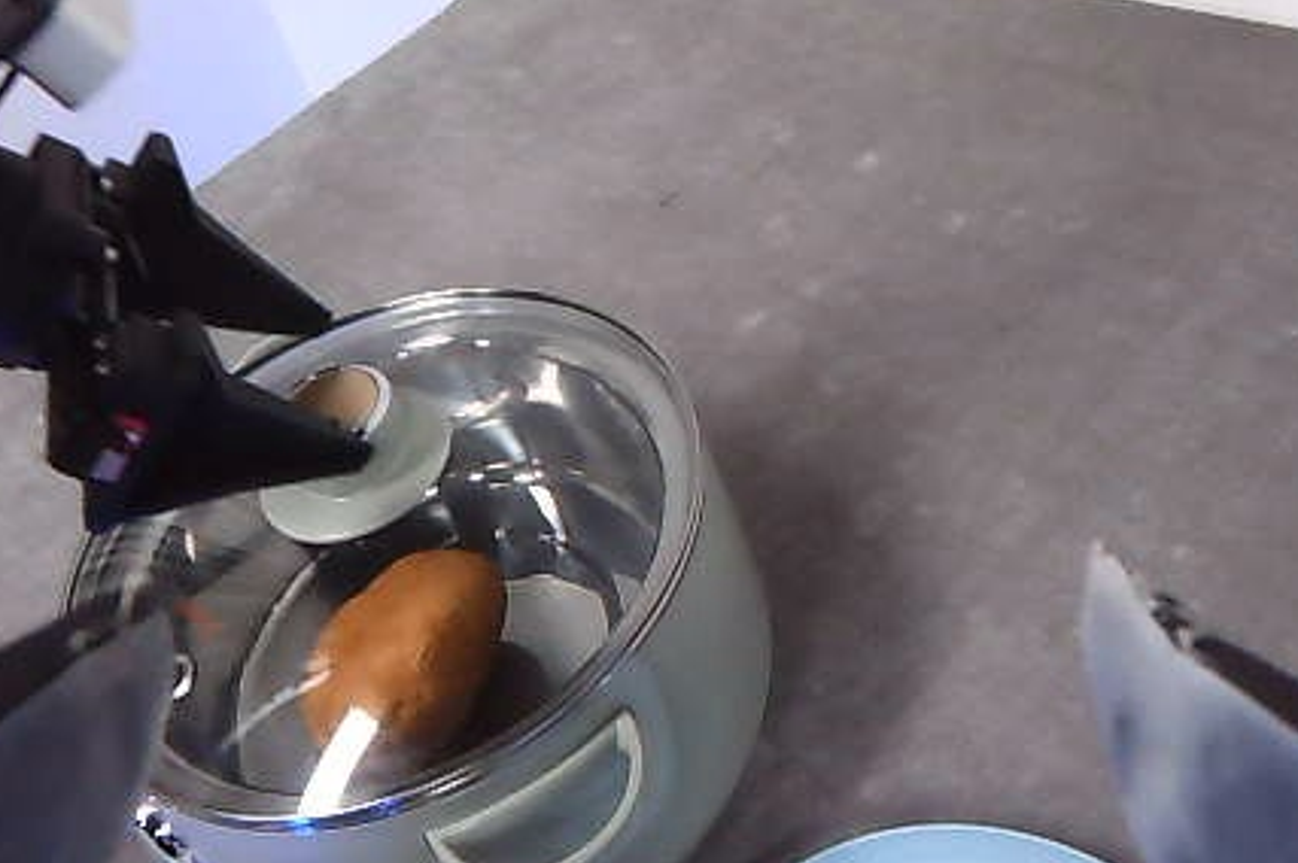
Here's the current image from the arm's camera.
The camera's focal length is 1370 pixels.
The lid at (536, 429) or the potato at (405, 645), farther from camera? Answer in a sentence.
The lid is further.
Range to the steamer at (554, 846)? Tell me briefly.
Somewhere near 435 millimeters.
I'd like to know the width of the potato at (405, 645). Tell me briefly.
Somewhere near 64 millimeters.
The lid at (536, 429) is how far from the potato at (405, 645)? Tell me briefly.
About 120 millimeters apart.
